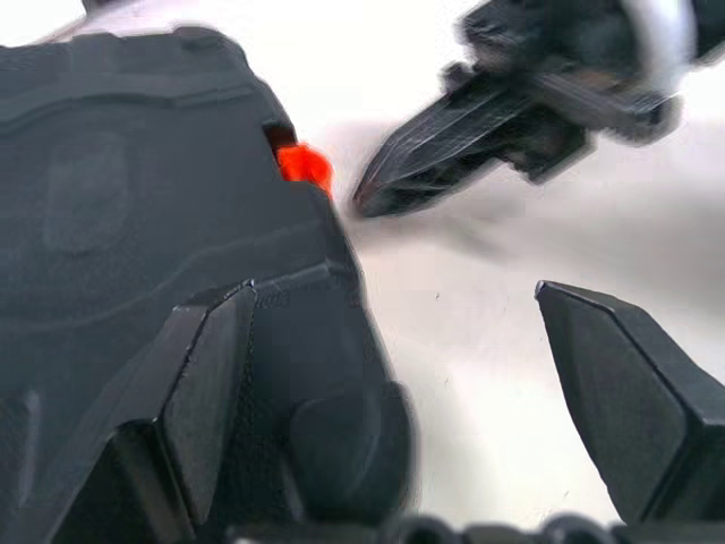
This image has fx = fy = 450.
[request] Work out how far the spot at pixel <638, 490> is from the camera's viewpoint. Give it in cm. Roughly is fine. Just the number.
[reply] 7
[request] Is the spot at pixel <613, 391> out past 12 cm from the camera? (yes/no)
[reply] no
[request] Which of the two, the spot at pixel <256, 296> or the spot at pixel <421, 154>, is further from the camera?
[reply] spot at pixel <421, 154>
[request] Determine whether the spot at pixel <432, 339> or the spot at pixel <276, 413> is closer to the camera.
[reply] spot at pixel <276, 413>
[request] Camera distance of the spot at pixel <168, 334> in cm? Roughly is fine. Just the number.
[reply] 7
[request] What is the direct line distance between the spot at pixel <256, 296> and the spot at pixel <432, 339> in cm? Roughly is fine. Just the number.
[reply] 8
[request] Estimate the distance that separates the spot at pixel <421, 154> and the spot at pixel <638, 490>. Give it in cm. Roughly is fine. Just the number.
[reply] 12
